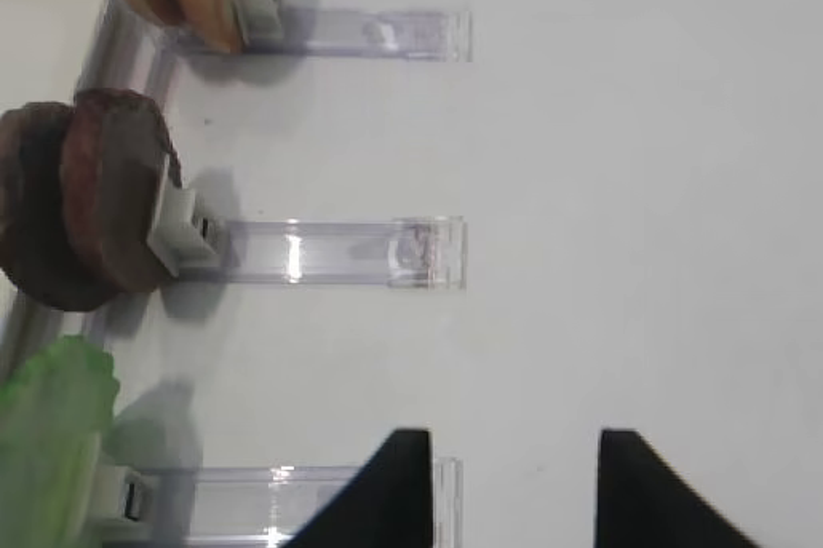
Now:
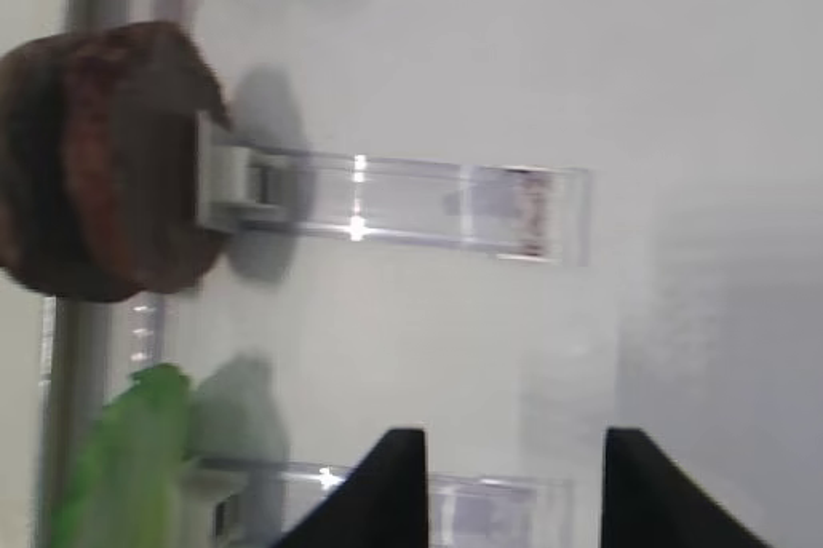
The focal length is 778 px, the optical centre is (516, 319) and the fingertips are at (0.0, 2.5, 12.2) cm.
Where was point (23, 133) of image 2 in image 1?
[30, 147]
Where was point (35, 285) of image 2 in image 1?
[10, 263]
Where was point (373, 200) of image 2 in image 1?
[293, 253]
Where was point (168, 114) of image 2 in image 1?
[141, 163]
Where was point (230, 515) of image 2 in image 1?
[140, 506]
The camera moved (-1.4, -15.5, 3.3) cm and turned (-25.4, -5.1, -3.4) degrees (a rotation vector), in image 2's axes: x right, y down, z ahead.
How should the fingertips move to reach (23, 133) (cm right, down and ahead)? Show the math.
Same point in image 1: (30, 147)
Lens distortion: small
Corrected for the turn = (30, 147) rotated by (25.4, 5.1, 3.4) degrees = (46, -297)
Disparity in y = -297 − 133 = -430 px
Pixels from centre = -297 − 319 = -616 px
Depth = (focal length × move down − pixels from centre × move ahead) / disparity = (778 × (-15.5) − (-616) × 3.3) / (-430) = (-12059 − (-2032.8)) / (-430) = -10026.2 / (-430) = 23.3 cm
Right of the camera ≈ -14.6 cm
Down from the camera ≈ -5.6 cm
Offset = (right, down, depth) − fingertips = (-14.6, -5.6, 23.3) − (0.0, 2.5, 12.2) = (-14.6, -8.1, 11.1) cm
Is that point where the fingertips would close? no
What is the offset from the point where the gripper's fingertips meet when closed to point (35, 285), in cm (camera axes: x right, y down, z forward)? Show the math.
Same point in image 1: (10, 263)
Lens distortion: small
Corrected for the turn = (10, 263) rotated by (25.4, 5.1, 3.4) degrees = (53, -140)
Disparity in y = -140 − 285 = -425 px
Pixels from centre = -140 − 319 = -459 px
Depth = (focal length × move down − pixels from centre × move ahead) / disparity = (778 × (-15.5) − (-459) × 3.3) / (-425) = (-12059 − (-1514.7)) / (-425) = -10544.3 / (-425) = 24.8 cm
Right of the camera ≈ -15.1 cm
Down from the camera ≈ -1.1 cm
Offset = (right, down, depth) − fingertips = (-15.1, -1.1, 24.8) − (0.0, 2.5, 12.2) = (-15.1, -3.6, 12.6) cm
Is that point where the fingertips would close? no
